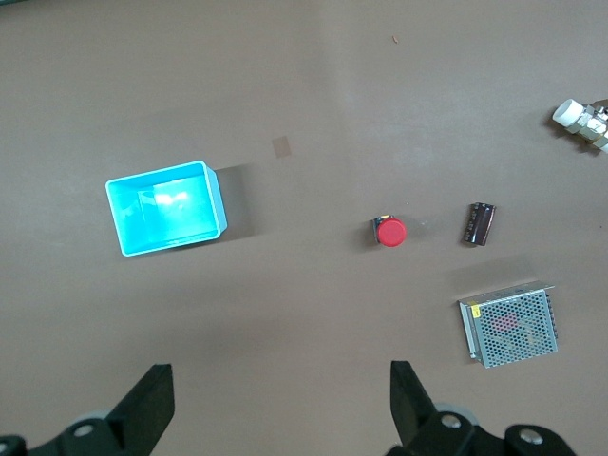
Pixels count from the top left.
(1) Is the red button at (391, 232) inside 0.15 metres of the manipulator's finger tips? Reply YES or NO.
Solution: NO
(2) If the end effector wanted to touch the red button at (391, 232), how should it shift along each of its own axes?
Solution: right 0.123 metres, then up 0.033 metres, then forward 0.332 metres
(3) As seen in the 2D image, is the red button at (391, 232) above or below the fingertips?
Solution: above
